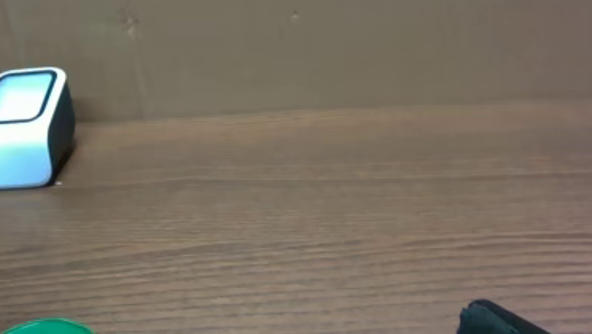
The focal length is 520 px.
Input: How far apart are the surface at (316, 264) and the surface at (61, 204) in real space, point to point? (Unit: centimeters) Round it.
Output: 25 centimeters
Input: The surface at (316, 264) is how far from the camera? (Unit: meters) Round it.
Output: 0.39 meters
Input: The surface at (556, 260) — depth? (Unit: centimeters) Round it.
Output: 39 centimeters
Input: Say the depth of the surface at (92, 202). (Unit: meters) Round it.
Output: 0.46 meters
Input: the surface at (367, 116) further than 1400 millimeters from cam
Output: Nope
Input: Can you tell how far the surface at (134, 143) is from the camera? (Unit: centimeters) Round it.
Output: 57 centimeters
